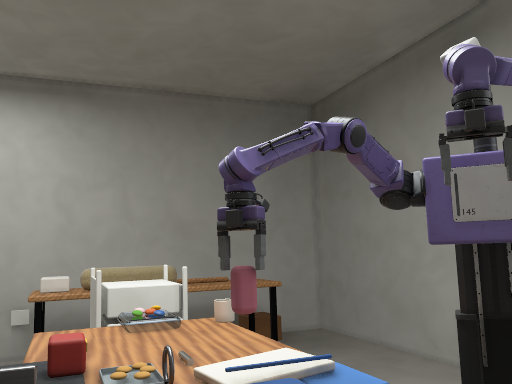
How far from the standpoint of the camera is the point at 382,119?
4.990m

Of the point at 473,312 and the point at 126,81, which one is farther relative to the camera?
the point at 126,81

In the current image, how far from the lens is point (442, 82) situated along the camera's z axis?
4201mm

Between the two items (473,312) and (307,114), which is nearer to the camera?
(473,312)

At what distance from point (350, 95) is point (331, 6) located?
1861 mm

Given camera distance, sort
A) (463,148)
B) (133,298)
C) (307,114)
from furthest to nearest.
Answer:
(307,114)
(463,148)
(133,298)

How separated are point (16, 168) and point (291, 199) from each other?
326.7cm

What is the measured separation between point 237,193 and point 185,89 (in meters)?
4.912

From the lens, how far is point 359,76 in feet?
17.709

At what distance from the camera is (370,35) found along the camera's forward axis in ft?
14.294

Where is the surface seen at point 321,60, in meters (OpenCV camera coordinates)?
(0.690, -1.386, 4.905)

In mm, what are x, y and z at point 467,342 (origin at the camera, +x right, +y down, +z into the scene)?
(627, 446, 1379)

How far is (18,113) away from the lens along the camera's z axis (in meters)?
5.030

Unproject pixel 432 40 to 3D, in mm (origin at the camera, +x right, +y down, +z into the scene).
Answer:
(1641, -1408, 4326)

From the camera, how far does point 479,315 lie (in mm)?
1371

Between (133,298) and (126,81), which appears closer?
(133,298)

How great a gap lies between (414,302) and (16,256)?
405.9 cm

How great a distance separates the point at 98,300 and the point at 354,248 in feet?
11.655

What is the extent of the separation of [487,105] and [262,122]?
535.8cm

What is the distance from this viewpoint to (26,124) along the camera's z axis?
5.046 meters

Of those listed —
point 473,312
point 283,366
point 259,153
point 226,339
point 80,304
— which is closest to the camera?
point 259,153

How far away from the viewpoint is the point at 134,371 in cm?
119.7

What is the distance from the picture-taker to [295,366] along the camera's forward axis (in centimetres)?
108.6
